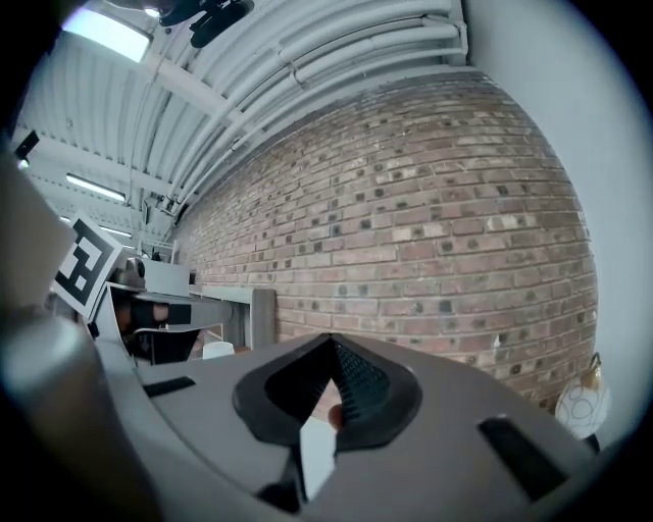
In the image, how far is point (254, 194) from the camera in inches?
36.70

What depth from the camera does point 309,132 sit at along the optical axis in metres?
0.80

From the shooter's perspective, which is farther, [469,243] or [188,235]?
[188,235]

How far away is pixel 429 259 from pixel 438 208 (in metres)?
0.17

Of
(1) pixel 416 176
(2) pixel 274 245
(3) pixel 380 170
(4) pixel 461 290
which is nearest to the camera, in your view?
(4) pixel 461 290

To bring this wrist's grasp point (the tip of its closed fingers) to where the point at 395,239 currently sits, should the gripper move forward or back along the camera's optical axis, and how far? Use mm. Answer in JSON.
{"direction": "forward", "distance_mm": 378}

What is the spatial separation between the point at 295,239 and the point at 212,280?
2.910 ft

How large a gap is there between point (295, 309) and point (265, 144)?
4.226 feet

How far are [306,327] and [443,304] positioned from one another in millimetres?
491

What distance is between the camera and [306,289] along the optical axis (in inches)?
24.15

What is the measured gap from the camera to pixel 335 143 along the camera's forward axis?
2.230 feet

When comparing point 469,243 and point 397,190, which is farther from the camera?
point 397,190

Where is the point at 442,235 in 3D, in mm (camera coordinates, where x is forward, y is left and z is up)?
(417, -347, 79)

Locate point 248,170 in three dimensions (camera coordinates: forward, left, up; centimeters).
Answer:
(106.4, 66.4, 72.7)

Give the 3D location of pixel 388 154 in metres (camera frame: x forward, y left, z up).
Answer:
(0.539, -0.236, 0.434)

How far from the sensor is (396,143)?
20.81 inches

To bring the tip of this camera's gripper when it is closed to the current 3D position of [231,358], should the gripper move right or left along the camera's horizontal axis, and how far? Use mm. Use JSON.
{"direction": "left", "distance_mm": 44}

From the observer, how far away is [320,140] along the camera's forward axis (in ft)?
2.41

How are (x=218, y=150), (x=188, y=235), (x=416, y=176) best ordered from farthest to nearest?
(x=188, y=235)
(x=218, y=150)
(x=416, y=176)

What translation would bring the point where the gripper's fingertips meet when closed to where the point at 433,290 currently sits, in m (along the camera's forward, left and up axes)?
(0.302, -0.313, -0.036)

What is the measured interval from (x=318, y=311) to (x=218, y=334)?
589 mm

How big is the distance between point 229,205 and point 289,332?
3.691ft

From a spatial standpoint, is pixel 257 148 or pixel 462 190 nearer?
pixel 462 190

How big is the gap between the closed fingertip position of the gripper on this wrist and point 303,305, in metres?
0.53

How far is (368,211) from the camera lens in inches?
21.38

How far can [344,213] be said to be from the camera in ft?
1.93

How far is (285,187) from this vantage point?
0.79 meters
